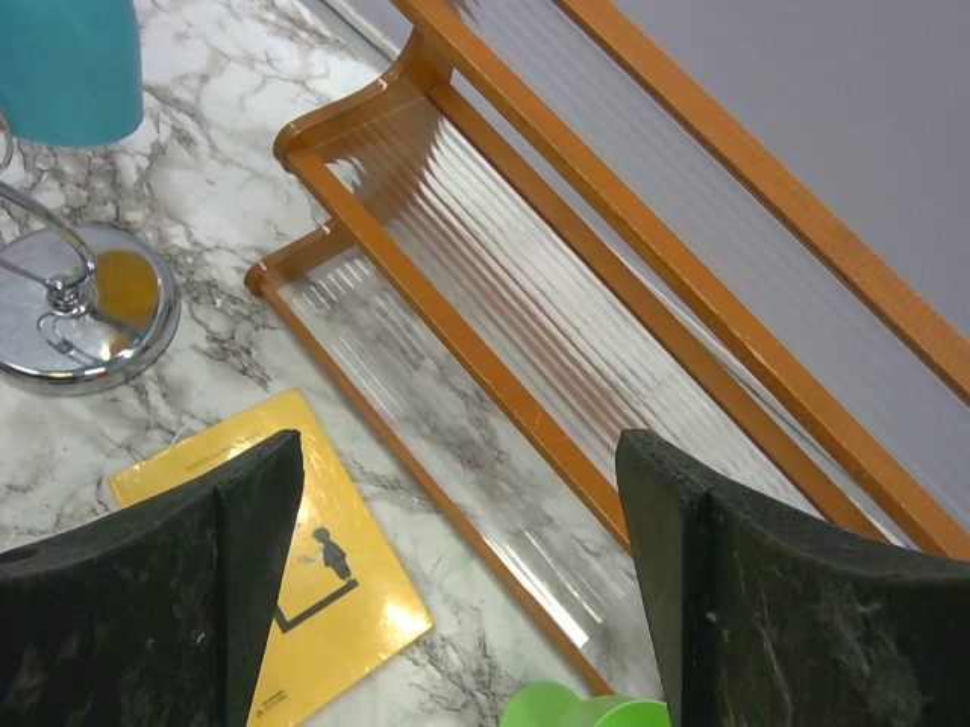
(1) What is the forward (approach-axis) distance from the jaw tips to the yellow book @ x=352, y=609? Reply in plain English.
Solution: Approx. 5.9 cm.
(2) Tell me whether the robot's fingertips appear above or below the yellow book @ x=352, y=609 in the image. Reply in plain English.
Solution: In the image, the robot's fingertips are above the yellow book @ x=352, y=609.
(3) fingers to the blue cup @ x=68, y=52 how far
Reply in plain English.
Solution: About 28.9 cm.
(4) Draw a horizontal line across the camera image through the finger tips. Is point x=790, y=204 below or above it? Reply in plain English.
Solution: Point x=790, y=204 appears above the finger tips in the camera image.
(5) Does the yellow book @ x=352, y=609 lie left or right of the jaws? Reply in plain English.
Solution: Left, that's it.
